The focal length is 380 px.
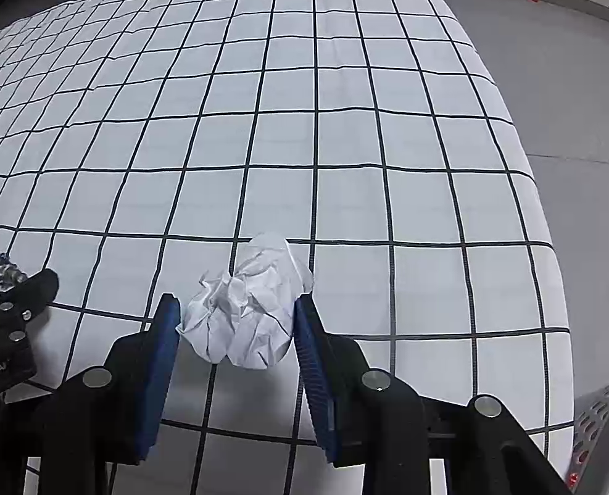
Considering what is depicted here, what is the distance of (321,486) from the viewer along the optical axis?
0.438 ft

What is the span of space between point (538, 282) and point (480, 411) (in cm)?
12.7

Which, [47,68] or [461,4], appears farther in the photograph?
[461,4]

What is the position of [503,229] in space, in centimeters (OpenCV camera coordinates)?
(10.7, -0.7, 18.3)

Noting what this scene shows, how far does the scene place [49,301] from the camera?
0.164 meters

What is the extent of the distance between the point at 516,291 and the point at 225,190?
16.3 centimetres

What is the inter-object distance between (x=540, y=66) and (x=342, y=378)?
1.289m

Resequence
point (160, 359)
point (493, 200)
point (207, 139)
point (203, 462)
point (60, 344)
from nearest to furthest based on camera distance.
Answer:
1. point (160, 359)
2. point (203, 462)
3. point (60, 344)
4. point (493, 200)
5. point (207, 139)

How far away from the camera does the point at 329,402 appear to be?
76 mm

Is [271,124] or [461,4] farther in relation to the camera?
[461,4]

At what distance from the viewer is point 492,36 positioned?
1.010m

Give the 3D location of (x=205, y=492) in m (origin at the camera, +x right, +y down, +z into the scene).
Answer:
(-0.036, 0.104, 0.132)

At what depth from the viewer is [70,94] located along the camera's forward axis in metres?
0.261

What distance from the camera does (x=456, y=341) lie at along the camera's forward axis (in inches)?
6.25

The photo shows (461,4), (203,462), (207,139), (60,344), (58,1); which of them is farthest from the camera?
(58,1)

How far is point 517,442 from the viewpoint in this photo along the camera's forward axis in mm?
61

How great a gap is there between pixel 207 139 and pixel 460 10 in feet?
4.360

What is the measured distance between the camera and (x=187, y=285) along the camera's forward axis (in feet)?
0.584

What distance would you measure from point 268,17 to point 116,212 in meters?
0.222

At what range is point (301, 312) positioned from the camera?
4.38 inches

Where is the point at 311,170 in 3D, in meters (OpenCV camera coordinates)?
(0.005, -0.043, 0.207)

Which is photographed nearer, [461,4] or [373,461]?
[373,461]

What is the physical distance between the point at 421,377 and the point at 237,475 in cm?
8.7
